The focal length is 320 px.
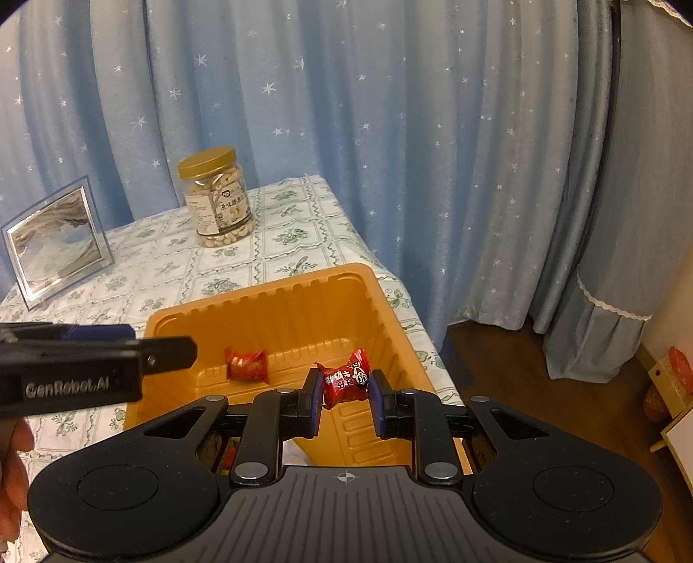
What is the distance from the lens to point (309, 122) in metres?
0.617

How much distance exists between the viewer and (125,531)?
0.109 ft

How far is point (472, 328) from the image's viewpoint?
51.36 inches

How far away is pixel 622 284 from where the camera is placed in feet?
2.429

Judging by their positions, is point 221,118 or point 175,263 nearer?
point 175,263

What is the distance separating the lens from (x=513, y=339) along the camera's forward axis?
1.236 meters

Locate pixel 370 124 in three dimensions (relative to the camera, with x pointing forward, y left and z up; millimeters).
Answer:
(709, -60, 431)

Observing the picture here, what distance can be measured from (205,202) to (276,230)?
119 millimetres

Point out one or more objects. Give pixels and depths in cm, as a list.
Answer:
- gold lid [207, 164]: 40.4 cm
- orange plastic tray [381, 303]: 25.0 cm
- red wrapped candy [246, 365]: 27.2 cm

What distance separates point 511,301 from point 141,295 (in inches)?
48.22

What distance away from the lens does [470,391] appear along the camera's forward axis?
108.7 centimetres

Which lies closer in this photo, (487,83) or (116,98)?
(116,98)

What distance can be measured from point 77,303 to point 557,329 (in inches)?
56.41

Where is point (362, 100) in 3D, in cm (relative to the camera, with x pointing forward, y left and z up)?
(66.7, -4.0, 47.6)

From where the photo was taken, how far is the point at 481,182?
88.6 centimetres

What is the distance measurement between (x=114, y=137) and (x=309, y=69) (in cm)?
44.0

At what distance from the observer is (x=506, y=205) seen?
0.955 metres

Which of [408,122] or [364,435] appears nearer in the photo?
[364,435]
